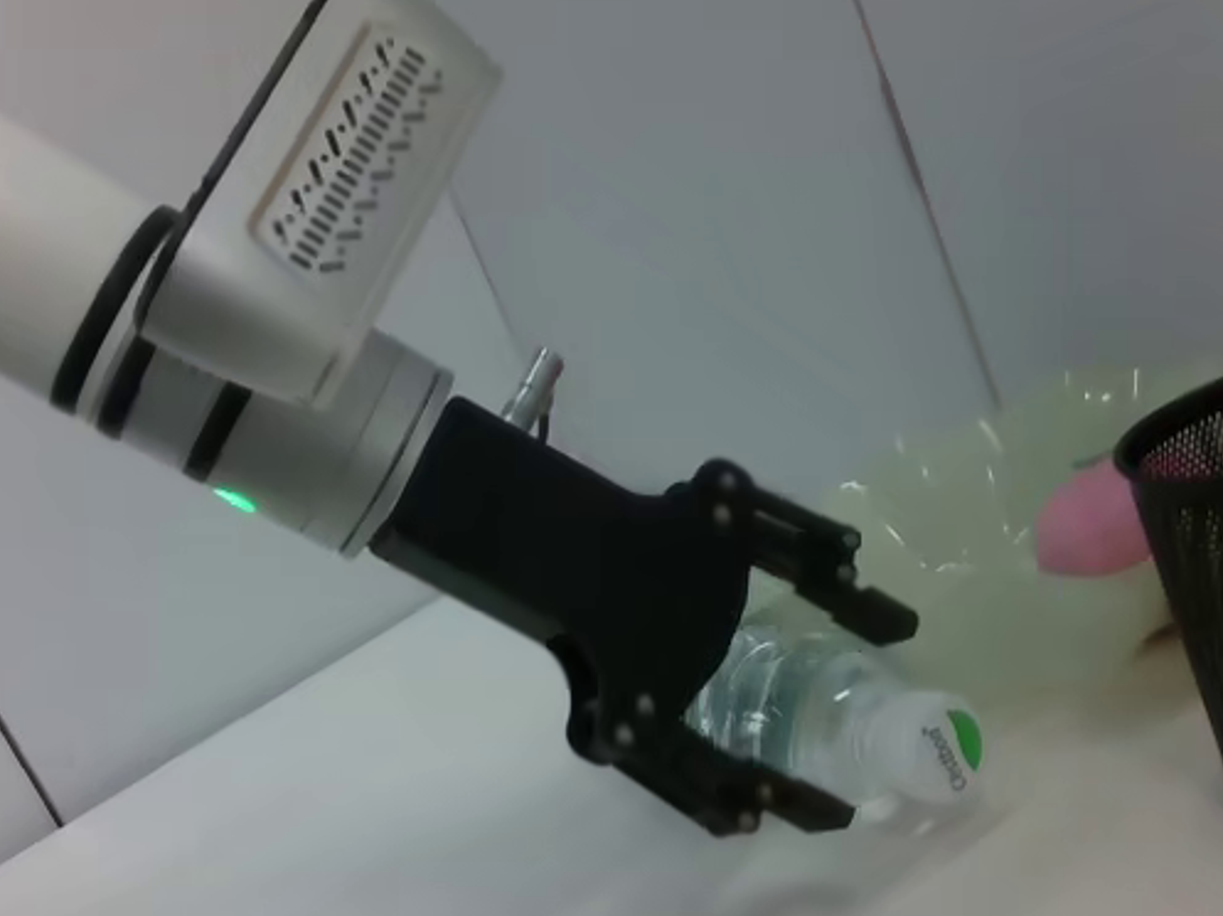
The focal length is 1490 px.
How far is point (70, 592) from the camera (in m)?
0.86
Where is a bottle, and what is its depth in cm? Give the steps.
Pixel: (810, 707)
Endpoints: (815, 784), (882, 666)
Apparent size = √((882 - 815)² + (784 - 666)²) = 136 px
Physical size ≈ 4.0 cm
Depth = focal length · physical size / apparent size = 1490 · 4.0 / 136 = 43.8 cm
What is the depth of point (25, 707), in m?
0.85
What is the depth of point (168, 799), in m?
0.82
